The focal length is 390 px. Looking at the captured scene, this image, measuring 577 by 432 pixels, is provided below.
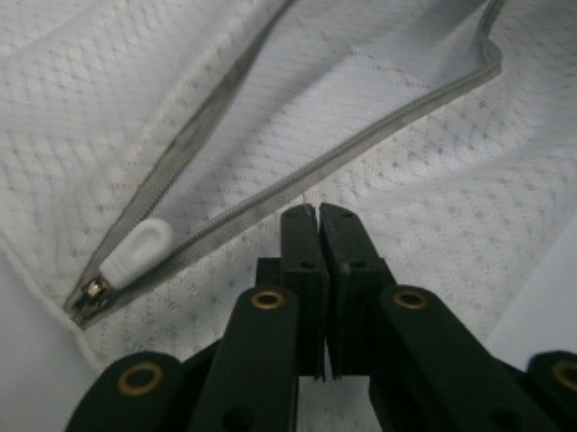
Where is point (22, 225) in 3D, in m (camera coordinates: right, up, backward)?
(-0.069, -0.003, -0.099)

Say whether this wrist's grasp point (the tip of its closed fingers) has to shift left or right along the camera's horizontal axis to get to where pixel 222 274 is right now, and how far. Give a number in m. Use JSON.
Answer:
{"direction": "left", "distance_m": 0.022}

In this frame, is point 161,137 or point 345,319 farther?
point 161,137

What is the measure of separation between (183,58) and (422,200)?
0.356 ft

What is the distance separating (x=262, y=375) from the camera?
0.05m

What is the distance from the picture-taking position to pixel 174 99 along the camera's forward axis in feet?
0.43

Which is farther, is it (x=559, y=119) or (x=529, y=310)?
(x=559, y=119)

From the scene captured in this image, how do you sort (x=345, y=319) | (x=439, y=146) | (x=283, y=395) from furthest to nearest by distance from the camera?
(x=439, y=146) > (x=345, y=319) > (x=283, y=395)

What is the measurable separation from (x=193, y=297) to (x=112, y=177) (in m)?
0.04

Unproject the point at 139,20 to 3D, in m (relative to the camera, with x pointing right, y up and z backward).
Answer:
(-0.064, 0.084, -0.165)

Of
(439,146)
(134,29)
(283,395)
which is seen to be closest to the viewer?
(283,395)

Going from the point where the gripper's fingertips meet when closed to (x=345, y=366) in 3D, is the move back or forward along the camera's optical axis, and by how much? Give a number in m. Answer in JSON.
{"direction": "back", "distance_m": 0.038}

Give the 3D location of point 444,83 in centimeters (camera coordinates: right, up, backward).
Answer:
(5.6, 4.8, -14.2)

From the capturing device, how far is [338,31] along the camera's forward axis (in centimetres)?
16.3

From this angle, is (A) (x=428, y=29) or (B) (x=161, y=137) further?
(A) (x=428, y=29)

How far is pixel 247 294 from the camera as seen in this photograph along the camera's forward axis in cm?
7.1

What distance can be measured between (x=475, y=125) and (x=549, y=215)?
4.0cm

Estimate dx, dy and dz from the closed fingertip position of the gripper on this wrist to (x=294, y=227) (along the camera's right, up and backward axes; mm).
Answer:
(-5, 5, 23)

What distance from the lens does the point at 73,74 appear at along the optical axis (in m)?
0.15

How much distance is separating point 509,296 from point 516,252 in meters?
0.01

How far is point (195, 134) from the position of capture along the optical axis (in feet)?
0.41

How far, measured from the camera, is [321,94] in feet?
0.46

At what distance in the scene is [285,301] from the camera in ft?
0.23

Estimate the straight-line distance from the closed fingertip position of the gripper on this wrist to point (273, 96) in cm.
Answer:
5.7

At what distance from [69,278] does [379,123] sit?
0.311 feet

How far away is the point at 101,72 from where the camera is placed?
0.15m

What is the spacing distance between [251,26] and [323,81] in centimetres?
4.1
